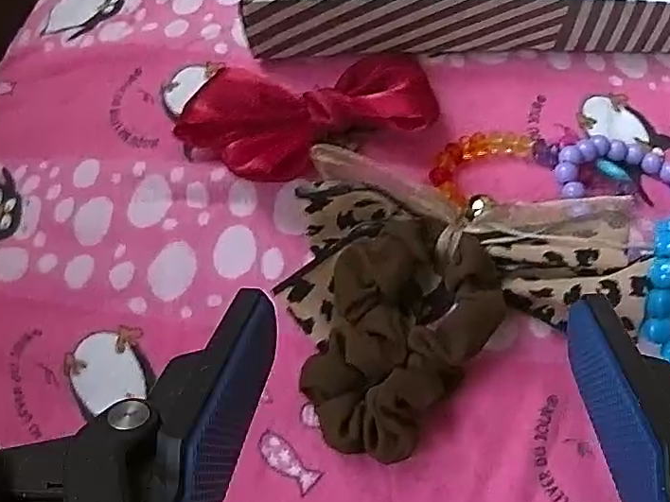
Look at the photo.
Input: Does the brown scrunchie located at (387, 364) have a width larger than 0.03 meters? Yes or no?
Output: Yes.
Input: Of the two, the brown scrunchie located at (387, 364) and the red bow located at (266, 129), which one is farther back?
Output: The red bow.
